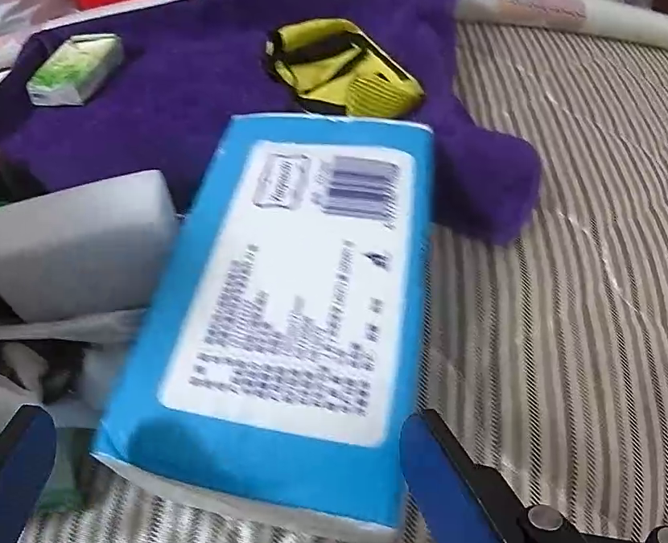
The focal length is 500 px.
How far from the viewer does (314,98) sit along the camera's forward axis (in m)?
0.272

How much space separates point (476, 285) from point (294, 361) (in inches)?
4.56

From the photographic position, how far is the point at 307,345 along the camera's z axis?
0.140 m

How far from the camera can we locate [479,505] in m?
0.081

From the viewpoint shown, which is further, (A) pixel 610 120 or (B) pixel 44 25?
(B) pixel 44 25

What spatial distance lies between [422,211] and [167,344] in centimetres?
9.7

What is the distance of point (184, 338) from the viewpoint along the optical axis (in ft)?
0.470

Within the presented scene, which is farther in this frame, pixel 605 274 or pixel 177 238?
pixel 605 274

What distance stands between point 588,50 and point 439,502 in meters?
0.401

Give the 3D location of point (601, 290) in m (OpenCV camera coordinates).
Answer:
(0.133, 0.008, 0.219)

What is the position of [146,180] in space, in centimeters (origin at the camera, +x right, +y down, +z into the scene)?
(-6.7, -3.4, 16.9)

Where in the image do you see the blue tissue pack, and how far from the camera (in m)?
(290,313), 0.147 m

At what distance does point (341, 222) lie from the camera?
16.7cm

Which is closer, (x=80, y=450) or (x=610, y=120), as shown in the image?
(x=80, y=450)

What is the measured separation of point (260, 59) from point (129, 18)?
0.434ft

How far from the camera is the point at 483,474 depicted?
89 millimetres

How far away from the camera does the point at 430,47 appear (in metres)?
0.290

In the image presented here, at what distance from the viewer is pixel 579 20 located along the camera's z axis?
0.349 m
